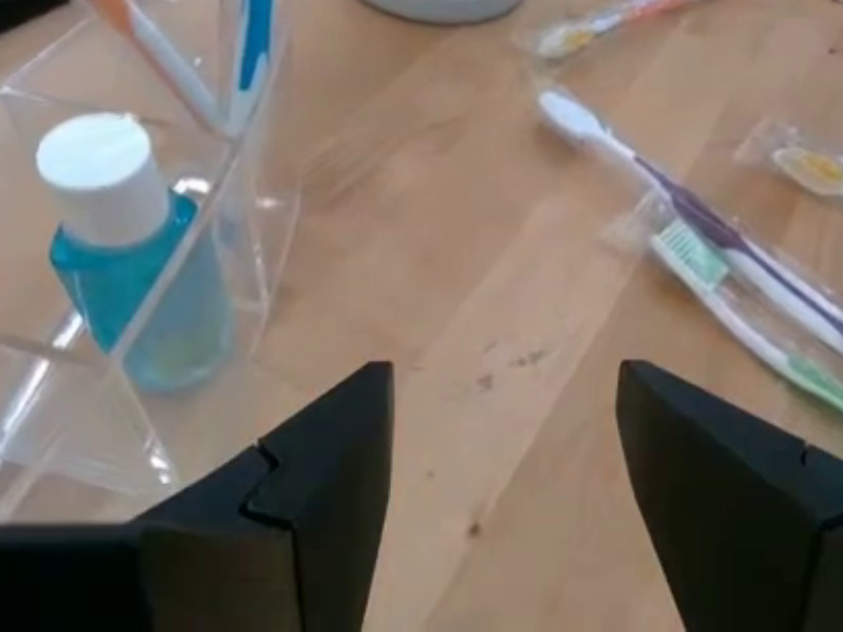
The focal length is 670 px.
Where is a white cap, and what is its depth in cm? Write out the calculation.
Pixel: (98, 168)
Edge pixels: (77, 116), (132, 245)
Size in the image = √((132 − 77)² + (245 − 116)²) = 140 px
True size ≈ 3.1 cm
Distance from the camera = focal length × true size / size in the image = 670 × 3.1 / 140 = 14.8 cm
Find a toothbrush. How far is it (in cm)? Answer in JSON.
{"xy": [819, 170], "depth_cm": 31.1}
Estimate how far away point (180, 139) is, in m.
0.28
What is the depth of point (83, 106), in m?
0.28
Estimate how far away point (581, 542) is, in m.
0.19
